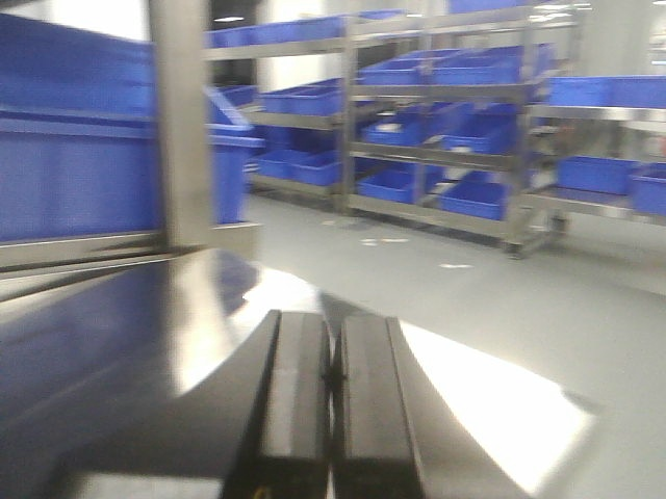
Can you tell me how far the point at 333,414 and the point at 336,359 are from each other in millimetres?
12

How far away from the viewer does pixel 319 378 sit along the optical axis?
9.4 centimetres

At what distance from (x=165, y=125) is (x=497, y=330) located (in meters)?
1.705

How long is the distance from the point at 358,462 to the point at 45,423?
364mm

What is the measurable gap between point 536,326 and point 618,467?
30.56 inches

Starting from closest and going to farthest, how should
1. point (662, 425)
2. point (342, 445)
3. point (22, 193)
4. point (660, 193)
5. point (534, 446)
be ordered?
point (342, 445) → point (534, 446) → point (22, 193) → point (662, 425) → point (660, 193)

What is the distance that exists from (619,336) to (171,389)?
2007mm

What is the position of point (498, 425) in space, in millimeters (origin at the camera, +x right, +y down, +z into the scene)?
(134, 148, 387)

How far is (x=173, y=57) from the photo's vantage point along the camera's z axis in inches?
26.18

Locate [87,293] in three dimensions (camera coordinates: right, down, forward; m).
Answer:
(-0.274, 0.080, 0.617)

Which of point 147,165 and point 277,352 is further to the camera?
point 147,165

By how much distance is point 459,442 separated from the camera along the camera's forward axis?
0.075 metres

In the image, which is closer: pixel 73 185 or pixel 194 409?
pixel 194 409

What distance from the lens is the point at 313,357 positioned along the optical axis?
100 mm

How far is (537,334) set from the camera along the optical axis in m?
1.988

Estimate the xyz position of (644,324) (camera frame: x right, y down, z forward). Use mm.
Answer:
(1278, 386, 2039)

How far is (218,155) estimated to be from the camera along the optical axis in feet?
2.750

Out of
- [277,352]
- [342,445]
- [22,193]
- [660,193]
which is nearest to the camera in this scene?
[342,445]

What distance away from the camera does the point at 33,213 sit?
68.1 centimetres

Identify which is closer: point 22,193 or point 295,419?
point 295,419

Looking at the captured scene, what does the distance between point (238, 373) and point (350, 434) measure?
0.026m

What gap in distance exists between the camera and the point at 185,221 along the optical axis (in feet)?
2.404

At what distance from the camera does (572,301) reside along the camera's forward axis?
225.5 cm
